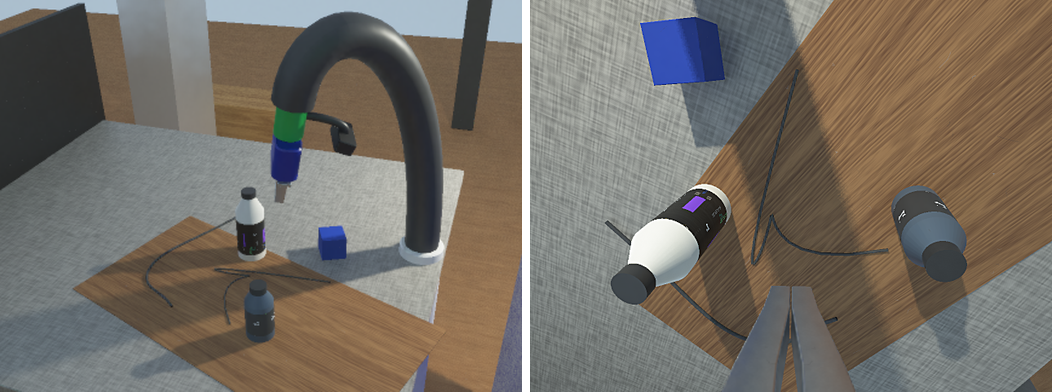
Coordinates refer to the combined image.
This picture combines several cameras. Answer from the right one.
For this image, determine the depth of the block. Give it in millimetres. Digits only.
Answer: 267
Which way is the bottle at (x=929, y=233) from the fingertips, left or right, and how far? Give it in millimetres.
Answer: 114 right
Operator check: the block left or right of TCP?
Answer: left
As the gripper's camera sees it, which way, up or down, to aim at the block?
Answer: up
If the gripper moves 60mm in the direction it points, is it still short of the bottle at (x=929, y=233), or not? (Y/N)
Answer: Y
